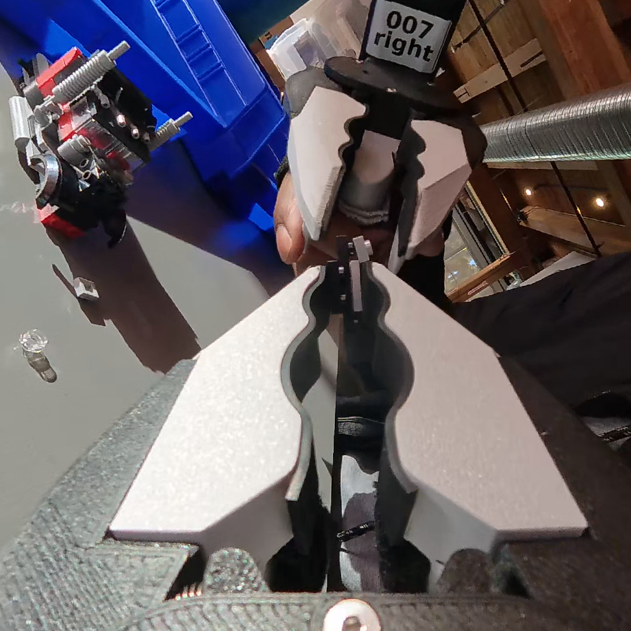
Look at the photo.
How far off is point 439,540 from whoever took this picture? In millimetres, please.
68 mm
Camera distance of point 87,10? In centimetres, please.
28.0 cm
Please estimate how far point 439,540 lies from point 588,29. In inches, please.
171.4 in
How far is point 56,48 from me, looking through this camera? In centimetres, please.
30.8 cm
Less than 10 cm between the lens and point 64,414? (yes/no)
No
